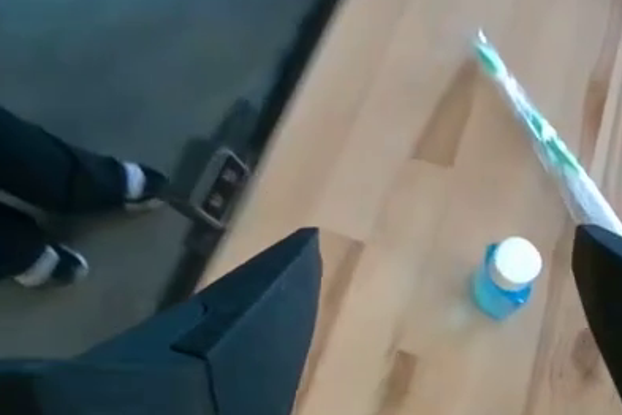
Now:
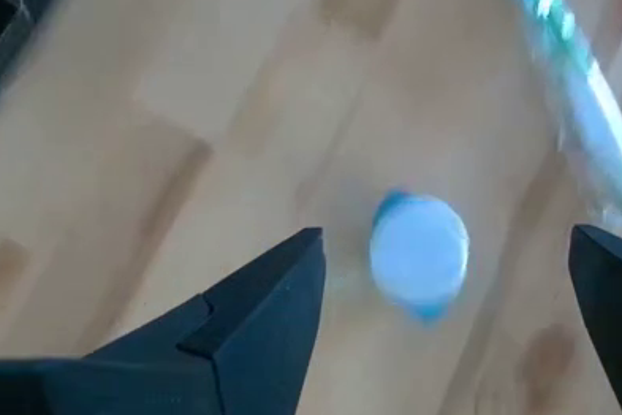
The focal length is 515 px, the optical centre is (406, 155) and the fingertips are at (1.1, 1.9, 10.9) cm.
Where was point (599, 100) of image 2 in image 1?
[588, 188]
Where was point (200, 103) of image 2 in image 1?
[352, 218]
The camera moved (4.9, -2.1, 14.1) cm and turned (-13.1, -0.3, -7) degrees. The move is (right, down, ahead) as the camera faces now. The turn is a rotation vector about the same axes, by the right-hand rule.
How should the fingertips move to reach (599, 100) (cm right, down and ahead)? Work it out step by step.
Same point in image 1: (588, 188)
Lens distortion: small
Without the rotation = (588, 188) rotated by (13.1, 0.3, 7) degrees = (594, 92)
Disparity in y = 92 - 100 = -8 px, too small to triangulate
Depth ≈ 20.4 cm
Right of the camera = (x - centre x) × depth / focal length = (599 - 406) × 20.4 / 515 = 7.6 cm
Down from the camera = (y - centre y) × depth / focal length = (100 - 155) × 20.4 / 515 = -2.2 cm
Offset = (right, down, depth) - fingertips = (7.6, -2.2, 20.4) - (1.1, 1.9, 10.9) = (6.5, -4.1, 9.5) cm
Would closing now pinch that exact spot? no
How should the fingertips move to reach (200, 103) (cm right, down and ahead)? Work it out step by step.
Same point in image 1: (352, 218)
Lens distortion: small
Without the rotation = (352, 218) rotated by (13.1, 0.3, 7) degrees = (355, 93)
Disparity in x = 355 - 200 = 155 px
Pixels from centre = 355 - 406 = -51 px
Depth = (focal length × move right - pixels from centre × move ahead) / disparity = (515 × 4.9 - (-51) × 14.1) / 155 = (2523.5 - (-719.1)) / 155 = 3242.6 / 155 = 20.9 cm
Right of the camera = (x - centre x) × depth / focal length = (200 - 406) × 20.9 / 515 = -8.4 cm
Down from the camera = (y - centre y) × depth / focal length = (103 - 155) × 20.9 / 515 = -2.1 cm
Offset = (right, down, depth) - fingertips = (-8.4, -2.1, 20.9) - (1.1, 1.9, 10.9) = (-9.5, -4.0, 10.0) cm
Would closing now pinch that exact spot? no
